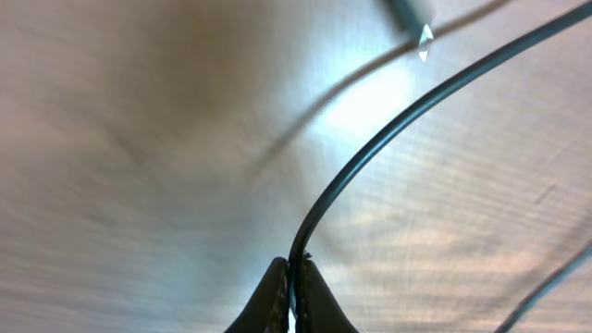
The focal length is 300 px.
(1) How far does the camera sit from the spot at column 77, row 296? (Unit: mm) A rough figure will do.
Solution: Close to 141 mm.
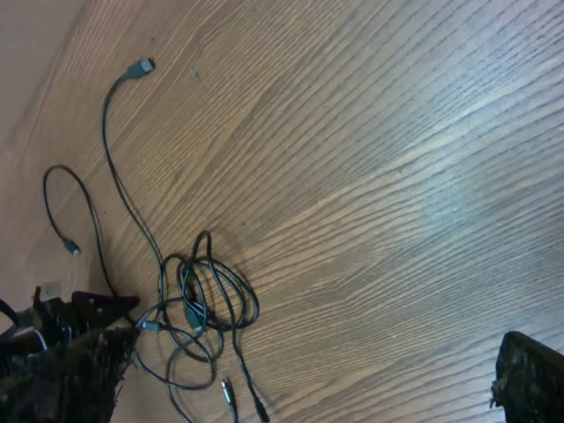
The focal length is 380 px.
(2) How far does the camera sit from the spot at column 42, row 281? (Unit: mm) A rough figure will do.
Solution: Close to 711 mm.
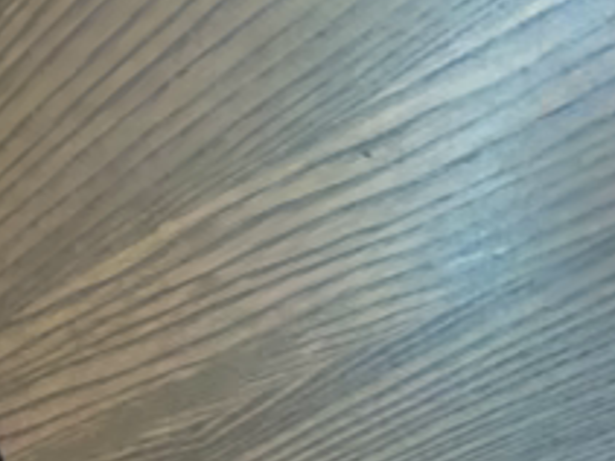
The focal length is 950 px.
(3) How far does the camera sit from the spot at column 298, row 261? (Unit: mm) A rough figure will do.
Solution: Close to 337 mm.
